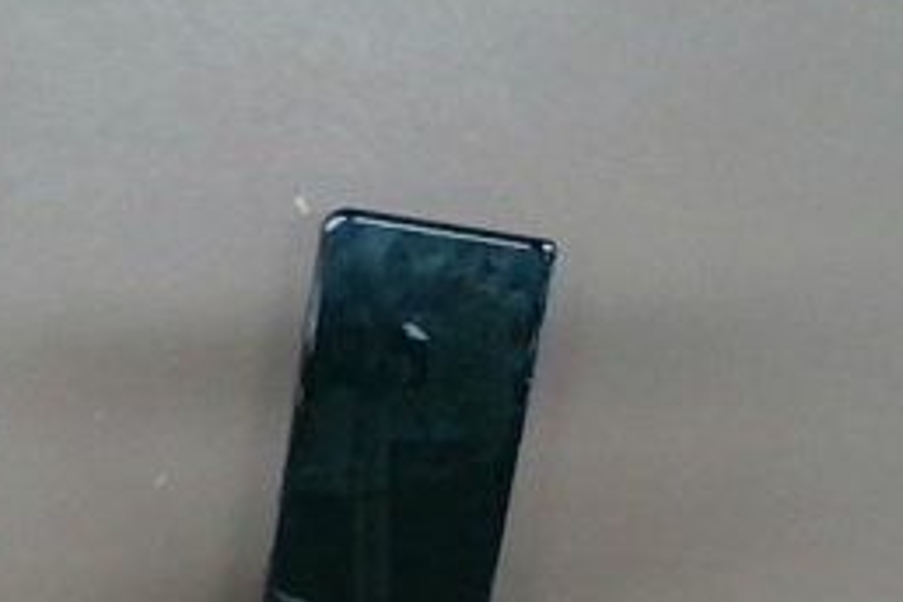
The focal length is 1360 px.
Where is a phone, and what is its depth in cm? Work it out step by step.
Position in the image: (411, 463)
Edges: (287, 446), (511, 484)
Size in the image = sqrt((511 - 287)^2 + (484 - 446)^2) = 227 px
Real size: about 7.1 cm
Distance from the camera = focal length * real size / size in the image = 1360 * 7.1 / 227 = 42.5 cm
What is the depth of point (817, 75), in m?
0.405
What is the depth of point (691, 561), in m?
0.438
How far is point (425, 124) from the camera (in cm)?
40.7
